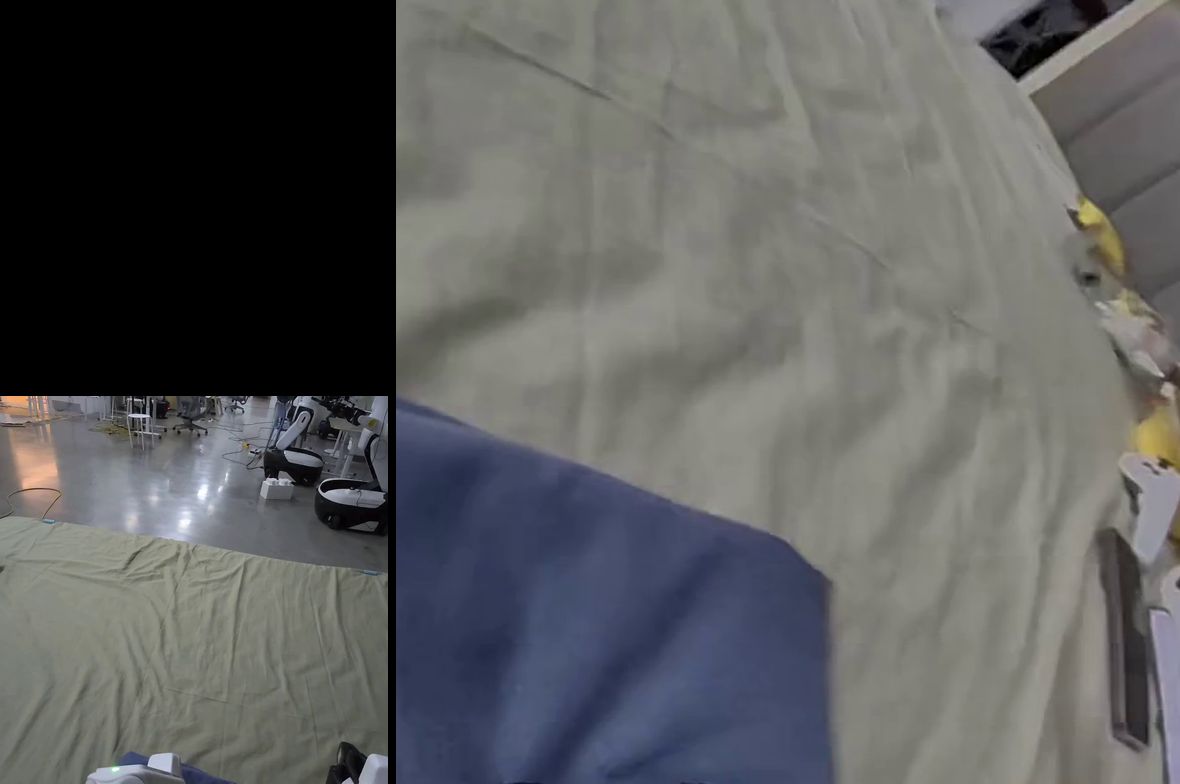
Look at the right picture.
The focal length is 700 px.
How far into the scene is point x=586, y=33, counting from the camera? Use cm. Depth: 29.2 cm.
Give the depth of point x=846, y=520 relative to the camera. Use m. Estimated at 0.273 m.
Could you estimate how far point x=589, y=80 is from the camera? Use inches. The depth is 10.9 in.
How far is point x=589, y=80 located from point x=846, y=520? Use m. Estimated: 0.210 m.
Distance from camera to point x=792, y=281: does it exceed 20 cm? yes
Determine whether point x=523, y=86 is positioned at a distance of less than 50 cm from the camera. yes
